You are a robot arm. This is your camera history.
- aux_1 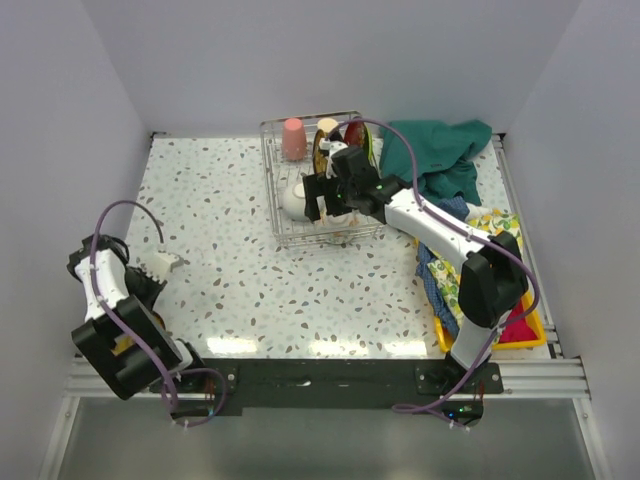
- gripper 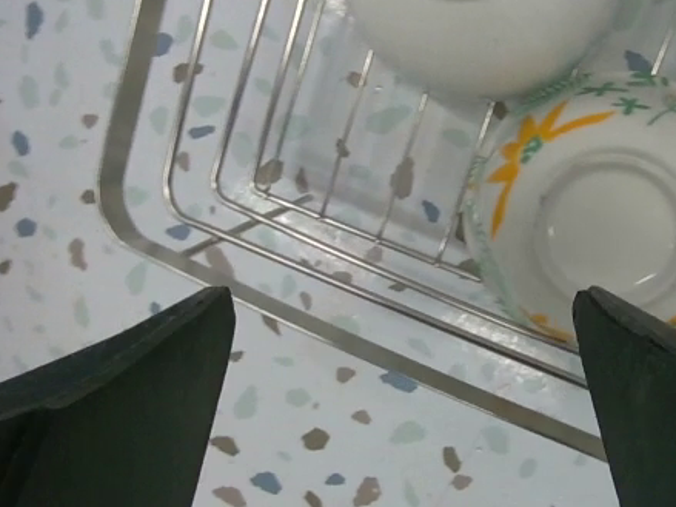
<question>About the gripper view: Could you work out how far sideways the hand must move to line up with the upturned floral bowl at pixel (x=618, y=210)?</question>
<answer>right 7.3 cm</answer>
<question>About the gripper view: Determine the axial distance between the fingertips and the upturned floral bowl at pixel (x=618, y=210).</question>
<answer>5.5 cm</answer>
